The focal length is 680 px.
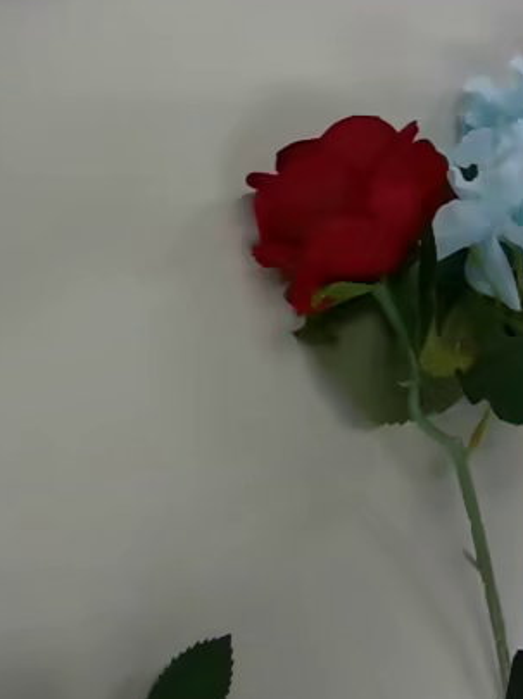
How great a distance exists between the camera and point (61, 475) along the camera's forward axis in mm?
249

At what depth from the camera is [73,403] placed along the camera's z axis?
25.3 cm

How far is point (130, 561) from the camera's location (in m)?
0.259

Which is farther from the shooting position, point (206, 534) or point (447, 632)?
point (447, 632)

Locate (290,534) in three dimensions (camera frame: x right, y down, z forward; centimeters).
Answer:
(1.2, 8.0, 29.7)

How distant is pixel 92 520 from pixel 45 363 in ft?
0.204

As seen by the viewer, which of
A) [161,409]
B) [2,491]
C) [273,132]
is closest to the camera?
[2,491]

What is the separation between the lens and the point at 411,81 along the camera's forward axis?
0.361 meters

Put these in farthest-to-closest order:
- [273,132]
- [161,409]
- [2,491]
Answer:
[273,132], [161,409], [2,491]

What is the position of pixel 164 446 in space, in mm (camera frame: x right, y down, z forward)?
(-39, 39, 271)

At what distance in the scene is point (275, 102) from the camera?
0.314 meters

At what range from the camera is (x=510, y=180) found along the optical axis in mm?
255

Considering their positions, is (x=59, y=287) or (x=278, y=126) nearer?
(x=59, y=287)

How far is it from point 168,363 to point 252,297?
50 mm

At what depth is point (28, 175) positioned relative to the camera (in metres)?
0.252

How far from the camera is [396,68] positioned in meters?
0.356

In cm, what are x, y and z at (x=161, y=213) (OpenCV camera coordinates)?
(-4.2, -5.7, 27.9)

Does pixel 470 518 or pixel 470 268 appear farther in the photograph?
pixel 470 518

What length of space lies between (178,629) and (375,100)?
26.6 cm

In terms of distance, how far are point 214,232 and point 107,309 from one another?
0.060m

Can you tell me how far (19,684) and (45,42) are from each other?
24.3 centimetres

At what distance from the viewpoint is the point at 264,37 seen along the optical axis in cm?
31.5

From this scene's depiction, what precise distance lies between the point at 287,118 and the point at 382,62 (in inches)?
2.86
